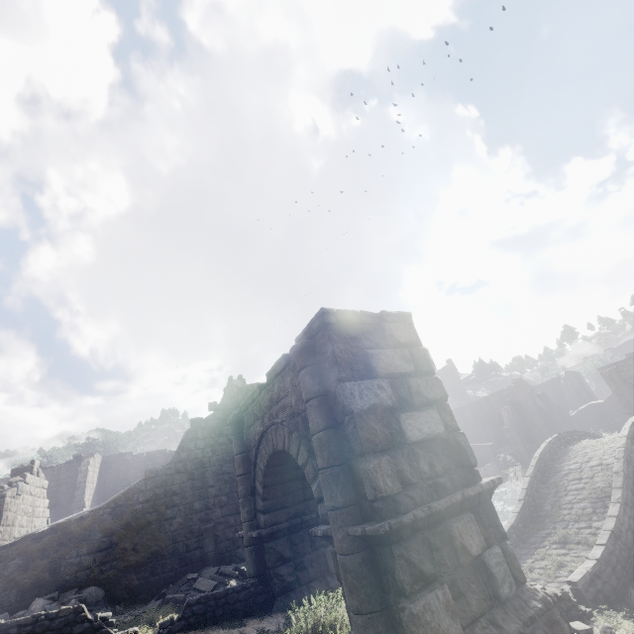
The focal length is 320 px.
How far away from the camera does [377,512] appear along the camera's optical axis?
492cm

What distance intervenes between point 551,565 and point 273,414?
11.0m

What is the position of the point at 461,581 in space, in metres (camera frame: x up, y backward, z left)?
(-4.03, -4.84, -2.20)

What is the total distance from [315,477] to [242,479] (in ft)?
14.9

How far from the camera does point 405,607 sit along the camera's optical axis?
4363mm

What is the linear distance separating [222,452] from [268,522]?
21.4 ft

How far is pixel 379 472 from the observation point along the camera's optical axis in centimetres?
512

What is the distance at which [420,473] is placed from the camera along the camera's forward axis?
5516 mm

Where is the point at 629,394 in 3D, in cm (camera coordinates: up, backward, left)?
(-620, -2527, -2491)

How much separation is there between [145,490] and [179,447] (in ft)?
6.51

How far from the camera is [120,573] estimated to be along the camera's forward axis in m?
11.4

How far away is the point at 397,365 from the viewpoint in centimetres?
652

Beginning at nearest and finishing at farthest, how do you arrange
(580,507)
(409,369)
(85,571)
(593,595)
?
(409,369) → (593,595) → (85,571) → (580,507)

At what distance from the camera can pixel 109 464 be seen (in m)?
28.7

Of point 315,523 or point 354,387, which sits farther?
point 315,523

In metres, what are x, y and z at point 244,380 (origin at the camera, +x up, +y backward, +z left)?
(-3.72, -18.45, 4.24)

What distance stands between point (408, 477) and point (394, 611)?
1.77 meters

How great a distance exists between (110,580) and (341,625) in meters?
9.69

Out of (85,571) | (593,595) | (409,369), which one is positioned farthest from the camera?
(85,571)

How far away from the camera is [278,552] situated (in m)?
8.79

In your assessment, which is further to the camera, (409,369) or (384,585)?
(409,369)

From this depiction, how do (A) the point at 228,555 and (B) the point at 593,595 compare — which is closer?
(B) the point at 593,595

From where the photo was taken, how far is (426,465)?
5.66 meters
